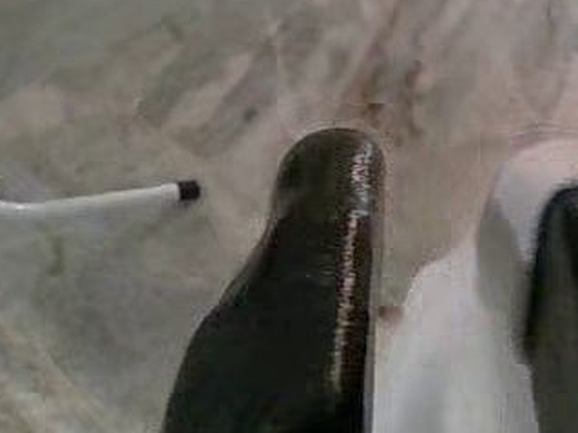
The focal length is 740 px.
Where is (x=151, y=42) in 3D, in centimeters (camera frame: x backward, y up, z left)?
(-123.7, 28.8, 22.4)

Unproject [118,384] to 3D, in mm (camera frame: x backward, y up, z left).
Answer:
(-907, -189, 189)

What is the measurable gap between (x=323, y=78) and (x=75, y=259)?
16.82 inches

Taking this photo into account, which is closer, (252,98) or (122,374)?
(122,374)

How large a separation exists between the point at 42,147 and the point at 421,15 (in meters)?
0.61

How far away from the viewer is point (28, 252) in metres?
1.04

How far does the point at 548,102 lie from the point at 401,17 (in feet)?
0.96

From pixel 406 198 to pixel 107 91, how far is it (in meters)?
0.52

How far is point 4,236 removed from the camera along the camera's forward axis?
106.4 centimetres

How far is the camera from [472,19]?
3.678 feet

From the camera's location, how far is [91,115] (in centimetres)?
116.4

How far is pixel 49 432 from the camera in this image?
0.90m

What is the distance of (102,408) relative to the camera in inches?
35.36

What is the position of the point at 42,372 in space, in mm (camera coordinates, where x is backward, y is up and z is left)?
(-939, -178, 282)

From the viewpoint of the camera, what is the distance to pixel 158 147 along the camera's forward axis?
109.8 cm

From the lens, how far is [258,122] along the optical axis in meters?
1.09

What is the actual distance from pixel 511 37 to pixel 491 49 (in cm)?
4.2

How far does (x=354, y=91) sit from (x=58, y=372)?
531 millimetres

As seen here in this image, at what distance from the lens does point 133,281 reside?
0.98m
